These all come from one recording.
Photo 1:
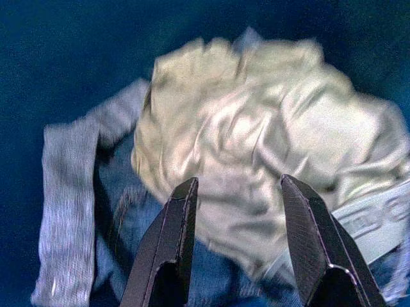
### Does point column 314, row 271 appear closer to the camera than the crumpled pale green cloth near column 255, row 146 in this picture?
yes

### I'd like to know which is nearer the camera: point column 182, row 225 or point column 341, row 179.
point column 182, row 225

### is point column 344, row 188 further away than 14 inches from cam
no

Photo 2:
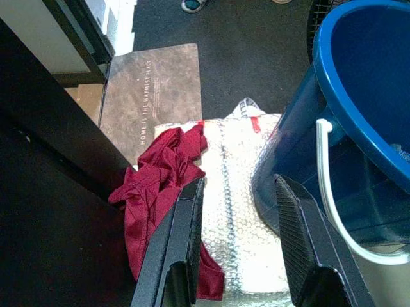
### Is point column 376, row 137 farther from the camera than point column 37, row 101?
no

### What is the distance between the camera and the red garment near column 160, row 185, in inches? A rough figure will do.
19 inches

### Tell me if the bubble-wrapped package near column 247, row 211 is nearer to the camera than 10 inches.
no

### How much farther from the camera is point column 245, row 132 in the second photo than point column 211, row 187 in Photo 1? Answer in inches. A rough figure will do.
16 inches

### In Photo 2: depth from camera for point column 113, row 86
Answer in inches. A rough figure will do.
41 inches

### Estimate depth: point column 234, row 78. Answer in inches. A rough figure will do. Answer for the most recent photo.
38 inches

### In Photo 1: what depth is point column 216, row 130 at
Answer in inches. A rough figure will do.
7 inches

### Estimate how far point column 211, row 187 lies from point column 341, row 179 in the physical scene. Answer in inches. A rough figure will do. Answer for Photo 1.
3 inches

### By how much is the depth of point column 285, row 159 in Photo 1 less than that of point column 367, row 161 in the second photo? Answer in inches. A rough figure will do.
3 inches

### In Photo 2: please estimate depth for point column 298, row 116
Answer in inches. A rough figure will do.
13 inches

